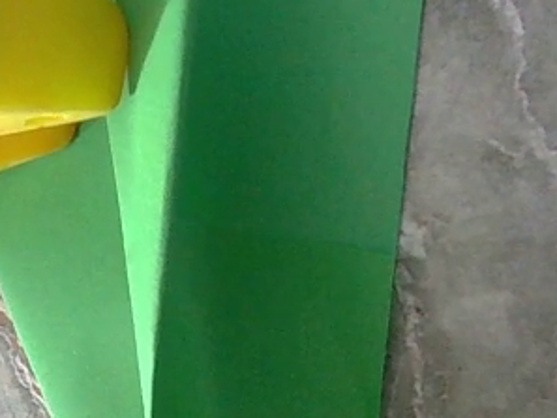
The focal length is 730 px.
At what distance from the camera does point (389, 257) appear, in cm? I'd say 10.2 cm.
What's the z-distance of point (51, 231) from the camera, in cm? Its depth is about 13.6 cm.
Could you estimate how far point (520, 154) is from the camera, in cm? It's about 9.5 cm away.
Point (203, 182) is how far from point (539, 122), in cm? Best guess: 5.0 cm.
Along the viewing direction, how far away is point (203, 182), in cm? I'd estimate 11.7 cm.
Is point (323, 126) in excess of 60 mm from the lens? yep
